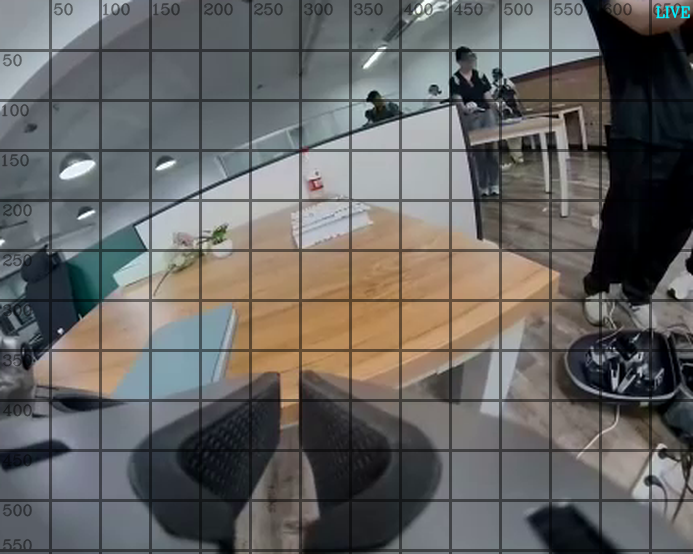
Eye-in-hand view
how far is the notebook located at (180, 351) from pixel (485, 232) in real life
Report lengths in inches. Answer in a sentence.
The estimated distance from the notebook located at (180, 351) to pixel (485, 232) is 90.8 inches.

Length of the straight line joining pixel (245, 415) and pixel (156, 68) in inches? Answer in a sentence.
The vector from pixel (245, 415) to pixel (156, 68) has a length of 170.2 inches.

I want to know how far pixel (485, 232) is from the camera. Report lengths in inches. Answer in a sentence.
Seen from the camera, pixel (485, 232) lies at a depth of 79.4 inches.

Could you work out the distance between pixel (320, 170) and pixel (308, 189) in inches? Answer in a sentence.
The actual distance between pixel (320, 170) and pixel (308, 189) is close to 4.0 inches.

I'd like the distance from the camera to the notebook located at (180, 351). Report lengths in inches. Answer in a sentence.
Along the camera's viewing axis, the notebook located at (180, 351) is 9.9 inches out.

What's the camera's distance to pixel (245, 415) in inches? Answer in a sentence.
Measured from the camera, pixel (245, 415) is 3.1 inches away.

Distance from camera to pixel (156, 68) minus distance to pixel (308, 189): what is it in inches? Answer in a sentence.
The additional distance from the camera to pixel (156, 68), beyond pixel (308, 189), is 37.3 inches.

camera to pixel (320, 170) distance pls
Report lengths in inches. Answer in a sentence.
Seen from the camera, pixel (320, 170) lies at a depth of 39.5 inches.

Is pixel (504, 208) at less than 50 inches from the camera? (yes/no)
no

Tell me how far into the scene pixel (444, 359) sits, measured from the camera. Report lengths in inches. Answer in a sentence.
In this image, the depth of pixel (444, 359) is roughly 7.9 inches.

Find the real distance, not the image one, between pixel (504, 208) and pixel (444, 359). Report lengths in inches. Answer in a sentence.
The 3D distance between pixel (504, 208) and pixel (444, 359) comes to 106.9 inches.

